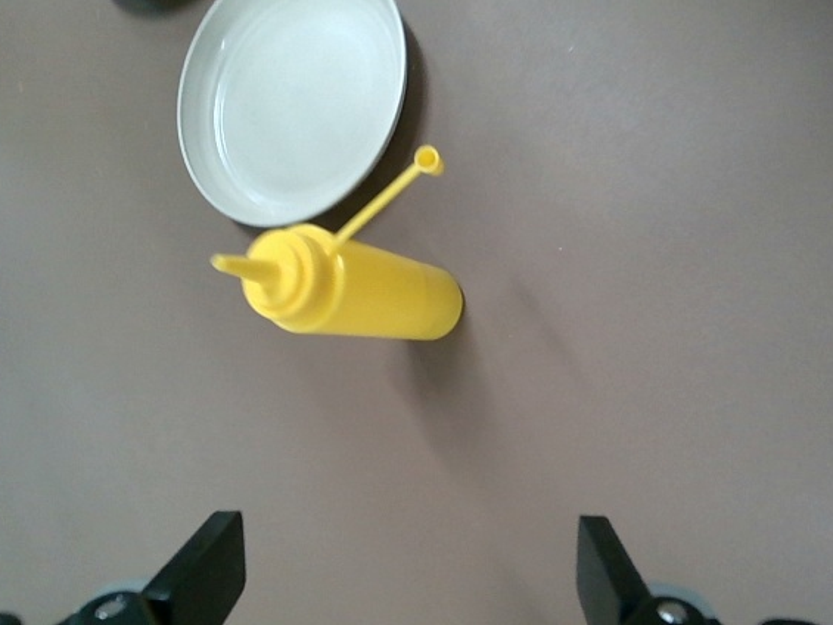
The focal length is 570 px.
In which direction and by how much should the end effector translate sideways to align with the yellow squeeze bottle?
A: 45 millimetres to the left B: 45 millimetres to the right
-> A
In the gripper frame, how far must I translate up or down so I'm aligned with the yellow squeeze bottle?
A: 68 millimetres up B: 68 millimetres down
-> A
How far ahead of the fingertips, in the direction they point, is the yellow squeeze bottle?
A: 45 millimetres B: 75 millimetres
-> B
